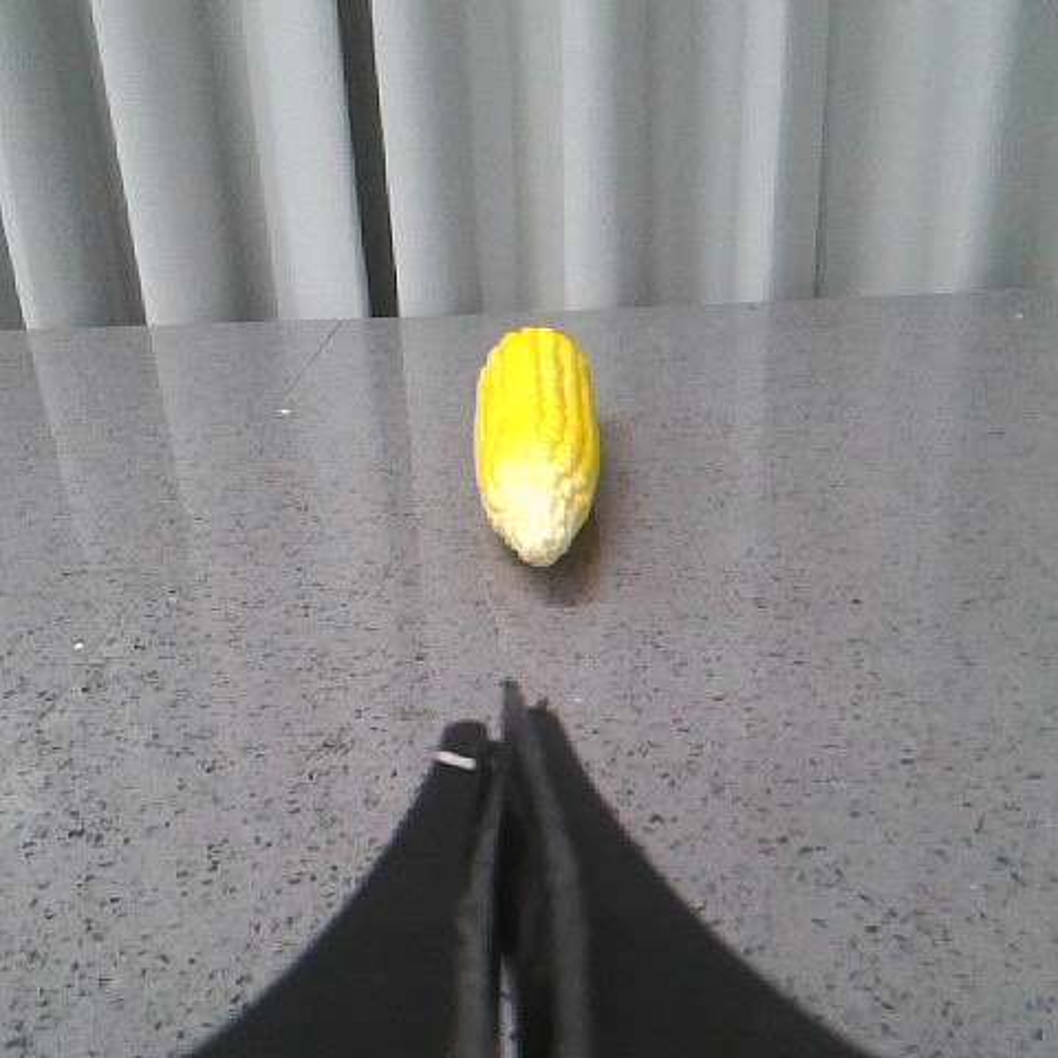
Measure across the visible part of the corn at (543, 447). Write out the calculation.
Physical size ~ 4.5 cm
Endpoints: (474, 447), (600, 447)
Size in pixels = 600 - 474 = 126 px
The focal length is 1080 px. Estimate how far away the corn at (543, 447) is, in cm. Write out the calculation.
Distance from the camera = focal length * physical size / size in pixels = 1080 * 4.5 / 126 = 38.6 cm
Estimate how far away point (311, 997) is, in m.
0.067
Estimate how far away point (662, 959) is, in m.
0.070
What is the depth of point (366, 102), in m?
0.695
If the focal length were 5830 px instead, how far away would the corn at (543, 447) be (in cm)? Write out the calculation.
Distance from the camera = focal length * physical size / size in pixels = 5830 * 4.5 / 126 = 208.2 cm
